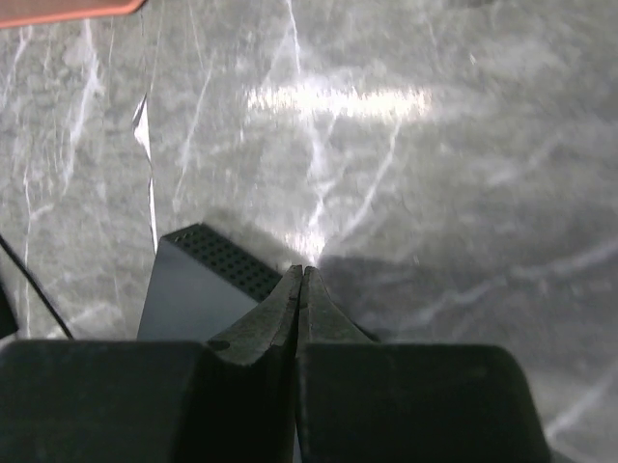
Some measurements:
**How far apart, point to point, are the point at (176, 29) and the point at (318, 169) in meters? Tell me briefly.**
roughly 0.086 meters

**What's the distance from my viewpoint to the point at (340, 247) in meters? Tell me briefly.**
0.153 meters or so.

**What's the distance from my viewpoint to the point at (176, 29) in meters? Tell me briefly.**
Somewhere near 0.159 meters.

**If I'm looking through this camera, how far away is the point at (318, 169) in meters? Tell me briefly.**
That's 0.148 meters.

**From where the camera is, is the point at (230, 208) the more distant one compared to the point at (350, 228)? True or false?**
true

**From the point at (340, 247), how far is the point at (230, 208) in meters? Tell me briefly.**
Close to 0.055 meters.

